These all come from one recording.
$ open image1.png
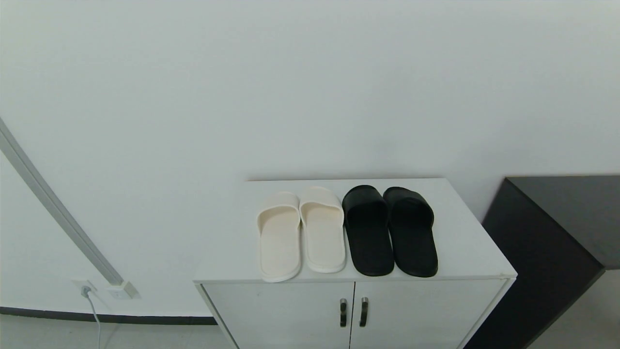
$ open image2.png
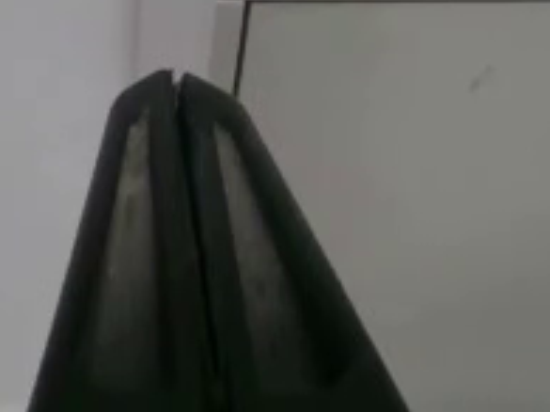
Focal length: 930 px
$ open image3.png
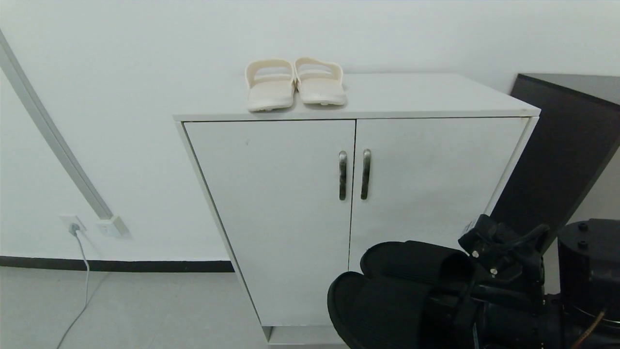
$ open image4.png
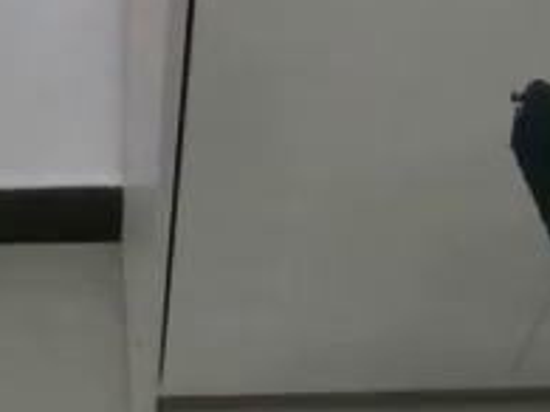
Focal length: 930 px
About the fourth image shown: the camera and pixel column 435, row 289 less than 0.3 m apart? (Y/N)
N.
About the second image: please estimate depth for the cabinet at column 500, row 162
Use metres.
Approximately 0.348 m.
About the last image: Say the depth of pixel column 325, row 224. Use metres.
The depth is 0.518 m.
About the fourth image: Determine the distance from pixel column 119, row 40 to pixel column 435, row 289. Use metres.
Roughly 0.288 m.
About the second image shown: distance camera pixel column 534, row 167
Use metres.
I'd say 0.354 m.
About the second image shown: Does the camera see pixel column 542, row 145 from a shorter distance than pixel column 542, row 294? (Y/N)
Y.
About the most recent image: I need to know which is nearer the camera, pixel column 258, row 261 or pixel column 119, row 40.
The nearer one is pixel column 258, row 261.
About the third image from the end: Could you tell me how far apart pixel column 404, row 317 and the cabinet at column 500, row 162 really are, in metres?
That's roughly 0.087 m.
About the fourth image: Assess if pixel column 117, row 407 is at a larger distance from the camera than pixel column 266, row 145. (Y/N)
Y.
